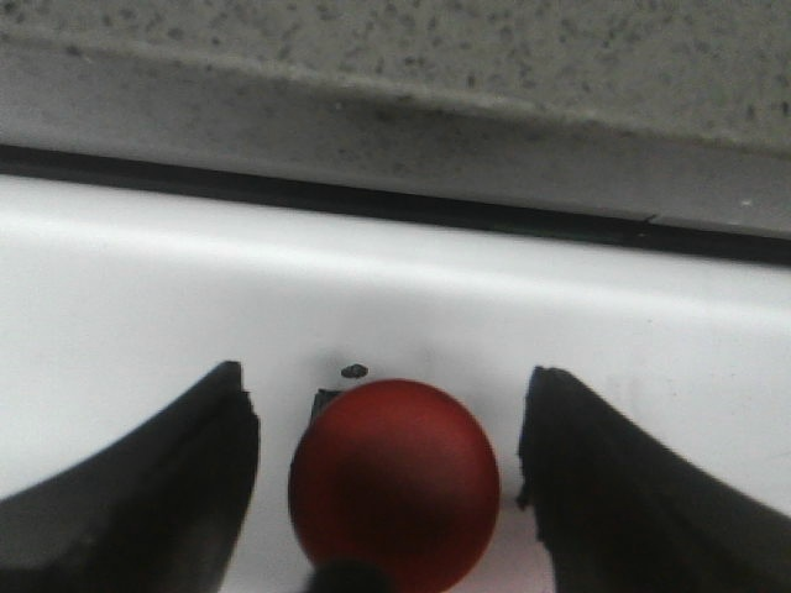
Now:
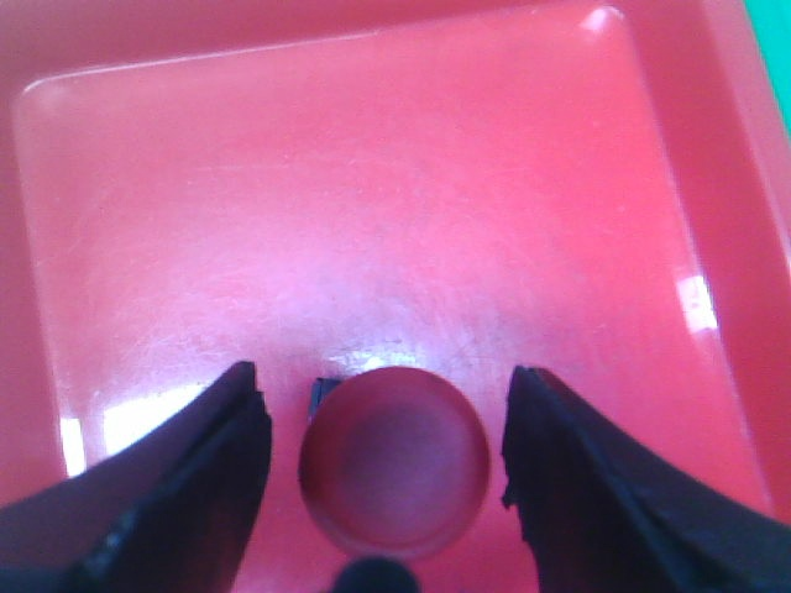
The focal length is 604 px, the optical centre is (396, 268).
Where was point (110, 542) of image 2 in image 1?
on the gripper
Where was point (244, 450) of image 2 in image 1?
on the gripper
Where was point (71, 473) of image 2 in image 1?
out of view
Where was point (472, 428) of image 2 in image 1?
moved
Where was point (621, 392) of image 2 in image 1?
out of view
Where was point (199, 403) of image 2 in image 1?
on the gripper
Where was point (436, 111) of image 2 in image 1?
out of view
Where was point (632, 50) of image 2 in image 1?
out of view
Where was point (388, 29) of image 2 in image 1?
out of view
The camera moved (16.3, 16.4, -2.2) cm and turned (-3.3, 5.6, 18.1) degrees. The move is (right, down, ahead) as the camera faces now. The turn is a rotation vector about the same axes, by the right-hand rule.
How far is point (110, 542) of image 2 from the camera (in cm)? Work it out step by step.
Match in image 1: it moves with the camera, so can't triangulate
Depth ≈ 6.2 cm
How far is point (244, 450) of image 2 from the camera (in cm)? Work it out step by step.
Match in image 1: it moves with the camera, so can't triangulate
Depth ≈ 9.8 cm
